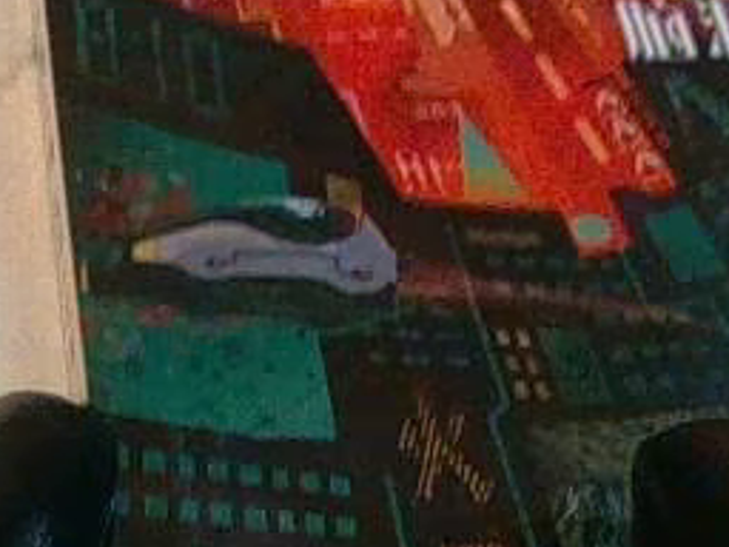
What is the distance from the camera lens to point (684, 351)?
12.2 cm

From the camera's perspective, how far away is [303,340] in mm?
112

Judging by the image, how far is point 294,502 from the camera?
106mm

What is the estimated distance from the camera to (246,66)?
128 millimetres

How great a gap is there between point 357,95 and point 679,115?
0.038 metres

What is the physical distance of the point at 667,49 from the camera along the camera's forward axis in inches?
5.65

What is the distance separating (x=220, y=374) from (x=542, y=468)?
3.3 cm

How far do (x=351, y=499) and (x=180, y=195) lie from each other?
0.118 ft

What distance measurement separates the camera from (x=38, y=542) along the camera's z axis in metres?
0.083

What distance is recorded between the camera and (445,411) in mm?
114

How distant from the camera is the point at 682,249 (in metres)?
0.129

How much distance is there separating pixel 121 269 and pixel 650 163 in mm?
60

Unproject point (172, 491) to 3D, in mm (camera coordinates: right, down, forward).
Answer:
(-18, 20, 105)

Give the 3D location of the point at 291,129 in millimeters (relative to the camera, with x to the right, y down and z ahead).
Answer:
(-8, -15, 125)

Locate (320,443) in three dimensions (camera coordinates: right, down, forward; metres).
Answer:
(-0.004, 0.016, 0.110)

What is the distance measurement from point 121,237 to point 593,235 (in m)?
0.050

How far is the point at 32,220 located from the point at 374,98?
0.039m

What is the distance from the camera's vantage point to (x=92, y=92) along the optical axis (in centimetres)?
12.5
